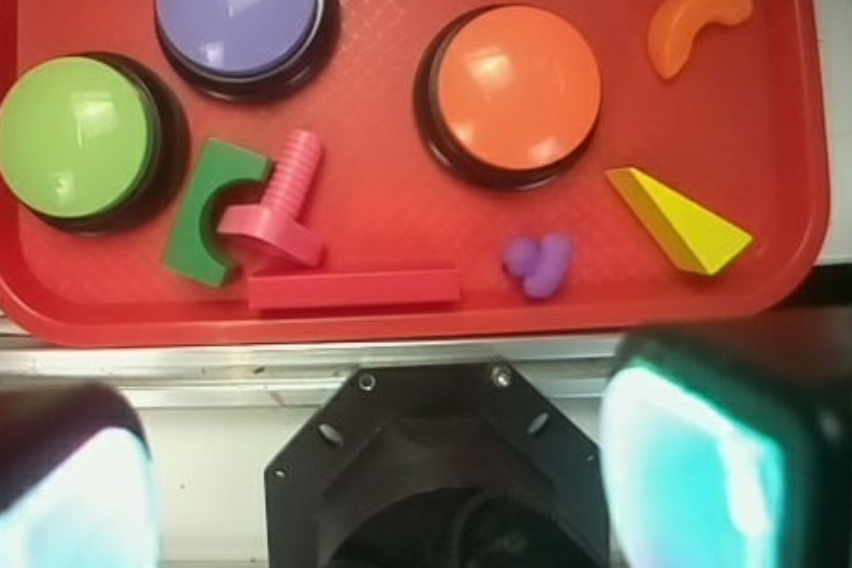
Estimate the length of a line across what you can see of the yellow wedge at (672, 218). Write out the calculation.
Actual span ≈ 2.5 cm
Endpoints: (658, 243), (684, 197)
Apparent span = sqrt((684 - 658)^2 + (243 - 197)^2) = 53 px
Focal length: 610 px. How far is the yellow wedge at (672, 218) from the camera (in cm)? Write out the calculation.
Depth = focal length * actual span / apparent span = 610 * 2.5 / 53 = 28.8 cm
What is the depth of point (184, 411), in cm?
31.0
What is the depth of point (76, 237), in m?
0.304
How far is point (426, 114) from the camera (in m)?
0.286
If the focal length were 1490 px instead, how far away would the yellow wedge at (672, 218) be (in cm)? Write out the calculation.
Depth = focal length * actual span / apparent span = 1490 * 2.5 / 53 = 70.3 cm
